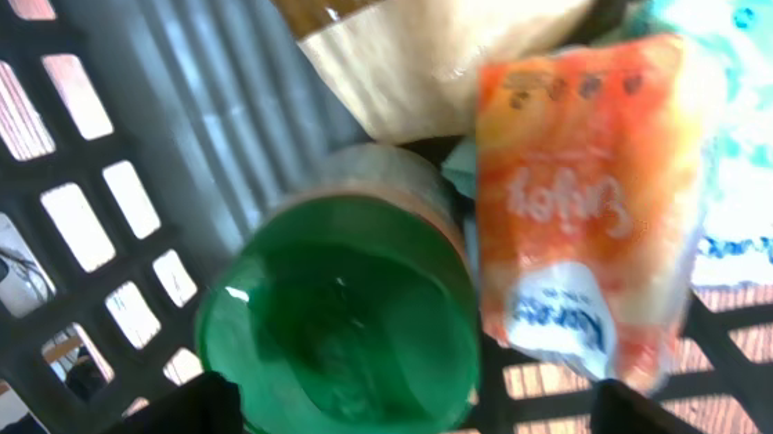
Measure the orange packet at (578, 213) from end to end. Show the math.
Physical size ≈ 7.2 cm
Opposite edges: (552, 359), (610, 47)
Size in pixels = √((610 − 552)² + (359 − 47)²) = 317 px
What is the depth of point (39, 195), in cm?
12.4
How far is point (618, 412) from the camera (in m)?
0.084
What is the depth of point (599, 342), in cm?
10.1
